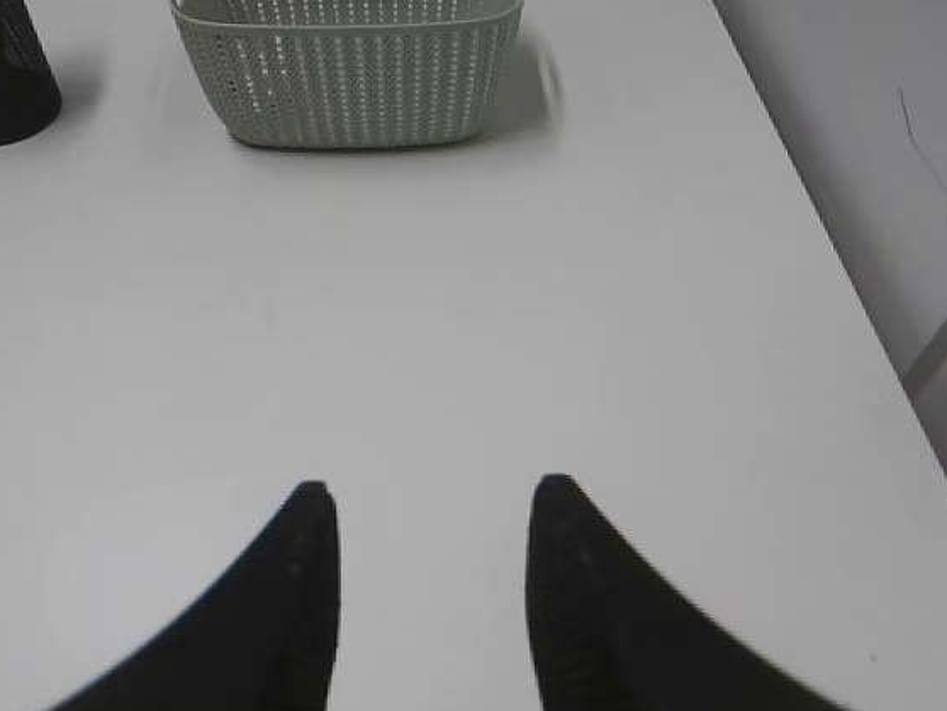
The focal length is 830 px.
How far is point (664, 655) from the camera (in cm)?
7.6
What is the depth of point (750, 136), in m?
0.554
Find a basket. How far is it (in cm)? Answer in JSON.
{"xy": [297, 72], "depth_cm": 48.8}
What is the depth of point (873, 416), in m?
0.410
